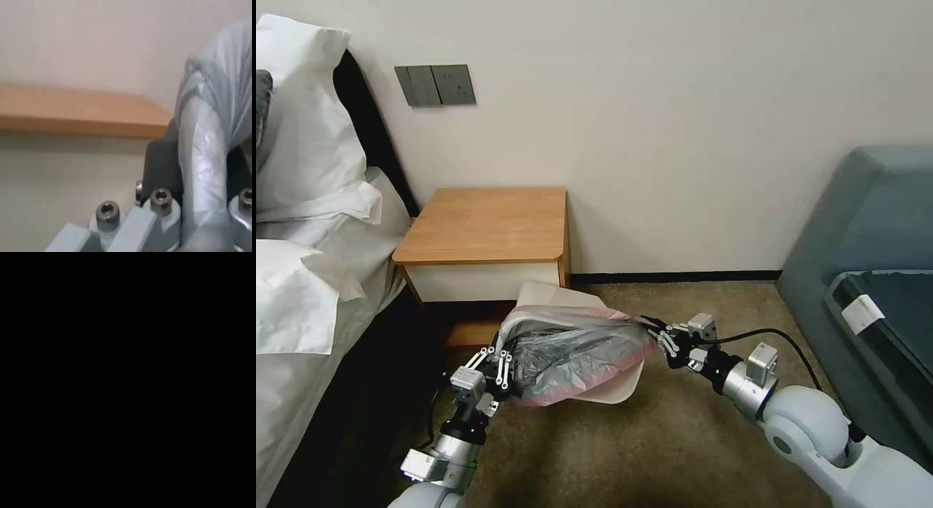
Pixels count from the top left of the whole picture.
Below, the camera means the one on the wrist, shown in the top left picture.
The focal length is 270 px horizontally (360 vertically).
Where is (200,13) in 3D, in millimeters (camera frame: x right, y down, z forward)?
(186, -208, 638)

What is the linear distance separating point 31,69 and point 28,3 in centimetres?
10.4

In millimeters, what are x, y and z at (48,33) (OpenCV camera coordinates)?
(-167, -153, 620)

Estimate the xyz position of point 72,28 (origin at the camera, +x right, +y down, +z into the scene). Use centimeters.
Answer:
(-11.7, -16.5, 62.3)

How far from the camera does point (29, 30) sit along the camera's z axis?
61.7cm

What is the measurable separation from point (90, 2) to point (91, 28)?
0.042 m

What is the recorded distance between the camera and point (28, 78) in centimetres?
62.4

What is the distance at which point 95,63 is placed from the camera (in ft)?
2.075

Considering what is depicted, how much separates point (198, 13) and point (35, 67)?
393 mm

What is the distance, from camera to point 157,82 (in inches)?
25.38

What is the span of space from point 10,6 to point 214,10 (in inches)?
18.35

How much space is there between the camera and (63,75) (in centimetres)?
62.9

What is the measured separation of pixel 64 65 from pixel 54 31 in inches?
2.34

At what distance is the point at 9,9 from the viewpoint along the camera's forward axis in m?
0.611

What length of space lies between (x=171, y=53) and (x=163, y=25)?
52mm

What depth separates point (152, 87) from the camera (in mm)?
645

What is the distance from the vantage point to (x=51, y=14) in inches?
24.33

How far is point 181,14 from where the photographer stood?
0.636 metres
